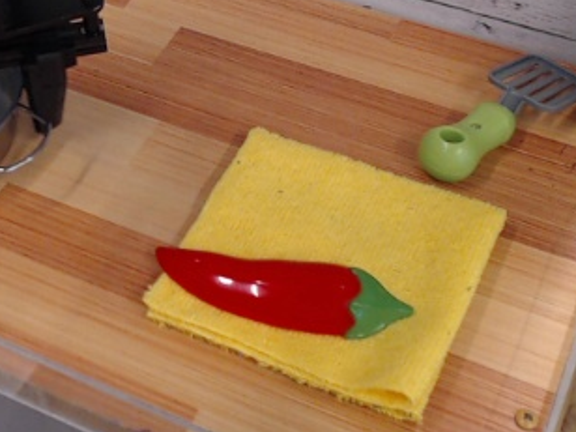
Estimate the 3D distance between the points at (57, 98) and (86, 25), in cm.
3.5
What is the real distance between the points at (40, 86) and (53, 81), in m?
0.006
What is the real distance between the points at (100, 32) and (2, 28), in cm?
4.2
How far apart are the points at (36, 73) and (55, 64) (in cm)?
0.9
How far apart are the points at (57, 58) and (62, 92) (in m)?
0.022
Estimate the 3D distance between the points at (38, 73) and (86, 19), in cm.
2.9
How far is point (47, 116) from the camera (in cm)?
47.2
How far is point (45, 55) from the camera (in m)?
0.440
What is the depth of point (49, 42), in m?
0.443
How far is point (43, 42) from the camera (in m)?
0.443
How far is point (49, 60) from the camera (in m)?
0.441
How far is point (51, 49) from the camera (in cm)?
44.1
